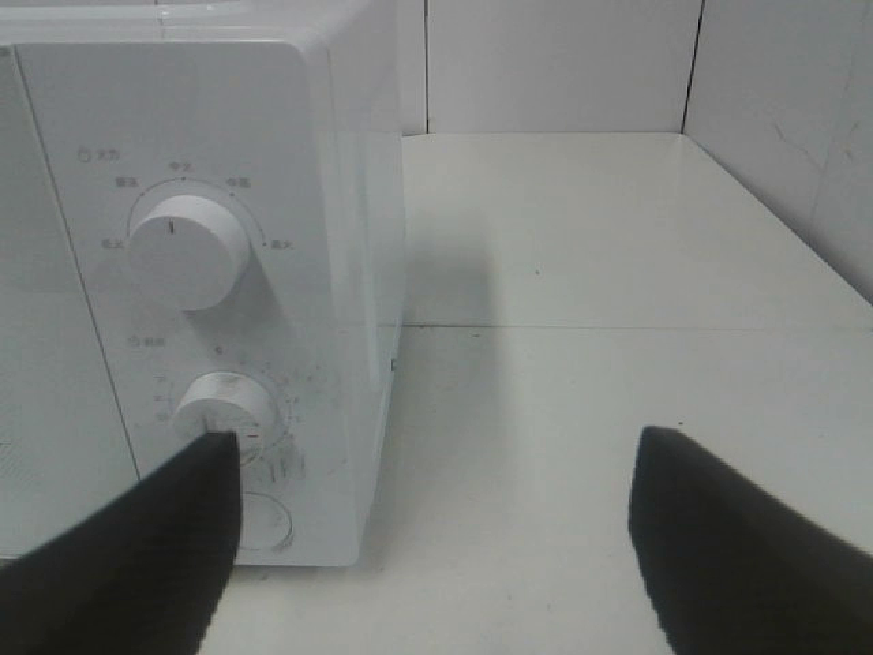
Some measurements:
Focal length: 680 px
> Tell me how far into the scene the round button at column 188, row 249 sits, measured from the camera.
around 23.0 cm
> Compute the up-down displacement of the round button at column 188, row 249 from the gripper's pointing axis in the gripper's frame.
0.6 cm up
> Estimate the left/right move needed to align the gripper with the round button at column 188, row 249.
8.1 cm to the left
